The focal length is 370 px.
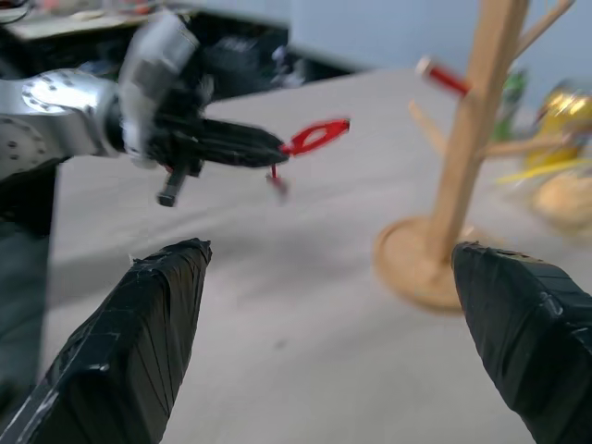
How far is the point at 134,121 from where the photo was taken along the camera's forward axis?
25.4 centimetres

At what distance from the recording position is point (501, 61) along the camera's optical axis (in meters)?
0.232

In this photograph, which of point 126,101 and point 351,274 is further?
point 351,274

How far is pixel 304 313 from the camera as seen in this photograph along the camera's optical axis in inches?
12.36

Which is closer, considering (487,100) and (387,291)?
(487,100)

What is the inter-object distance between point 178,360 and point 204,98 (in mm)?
233

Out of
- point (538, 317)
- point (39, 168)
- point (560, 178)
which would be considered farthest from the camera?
point (560, 178)

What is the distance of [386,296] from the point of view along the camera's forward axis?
329 millimetres

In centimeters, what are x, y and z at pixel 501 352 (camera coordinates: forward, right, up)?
(7.6, 4.5, -2.8)

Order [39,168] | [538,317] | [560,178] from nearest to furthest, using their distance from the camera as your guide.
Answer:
[538,317] → [39,168] → [560,178]

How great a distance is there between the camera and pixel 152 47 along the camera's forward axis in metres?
0.212

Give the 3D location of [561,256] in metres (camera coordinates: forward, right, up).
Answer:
(0.362, 0.274, -0.036)

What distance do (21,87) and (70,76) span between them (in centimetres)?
3.7

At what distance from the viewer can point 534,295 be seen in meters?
0.067

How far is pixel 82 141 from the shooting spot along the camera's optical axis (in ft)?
0.968

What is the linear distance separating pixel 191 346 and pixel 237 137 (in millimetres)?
206

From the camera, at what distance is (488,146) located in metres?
0.261

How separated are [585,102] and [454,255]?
439 millimetres

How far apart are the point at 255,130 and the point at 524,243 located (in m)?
0.306

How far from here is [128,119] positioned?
0.255m

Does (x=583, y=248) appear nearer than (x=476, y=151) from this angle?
No

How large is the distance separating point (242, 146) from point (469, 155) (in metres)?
0.168

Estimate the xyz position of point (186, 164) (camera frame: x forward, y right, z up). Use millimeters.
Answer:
(281, -80, 44)
